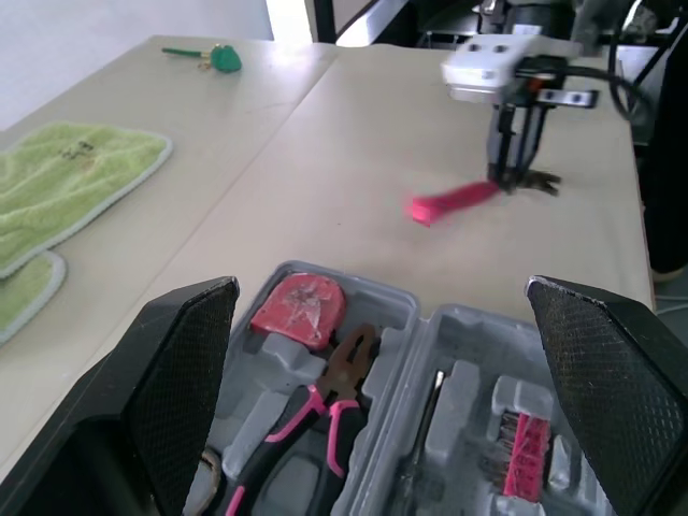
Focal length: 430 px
Am I right that the red tape measure is wider than 3 centimetres?
Answer: yes
